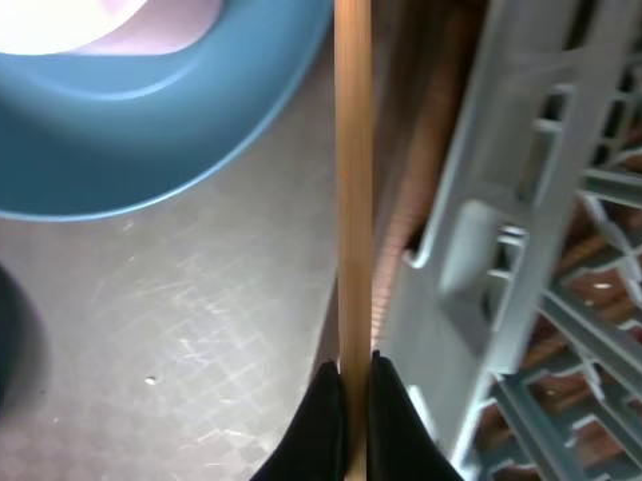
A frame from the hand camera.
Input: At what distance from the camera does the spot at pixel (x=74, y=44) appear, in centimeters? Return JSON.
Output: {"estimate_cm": 10}
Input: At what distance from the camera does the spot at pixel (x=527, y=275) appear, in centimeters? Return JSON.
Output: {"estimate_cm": 10}
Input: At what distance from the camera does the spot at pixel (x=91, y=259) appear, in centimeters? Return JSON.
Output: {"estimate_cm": 21}
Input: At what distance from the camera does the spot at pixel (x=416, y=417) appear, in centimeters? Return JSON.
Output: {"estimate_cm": 7}
